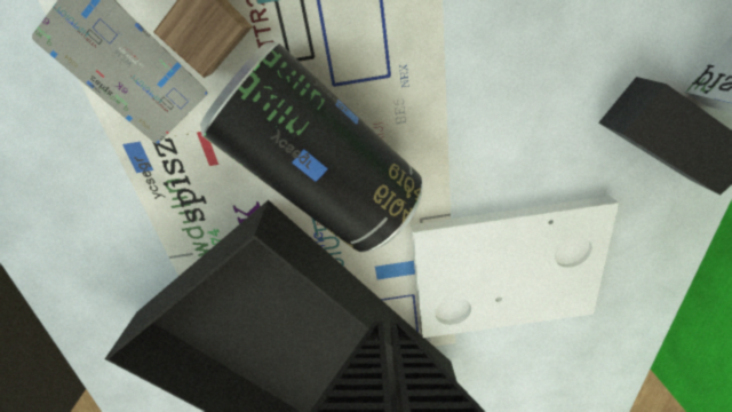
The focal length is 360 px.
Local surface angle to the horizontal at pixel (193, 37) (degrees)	0
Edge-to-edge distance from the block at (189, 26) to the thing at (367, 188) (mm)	14
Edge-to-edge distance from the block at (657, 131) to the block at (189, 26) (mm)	239
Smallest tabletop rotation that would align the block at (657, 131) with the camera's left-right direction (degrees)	28
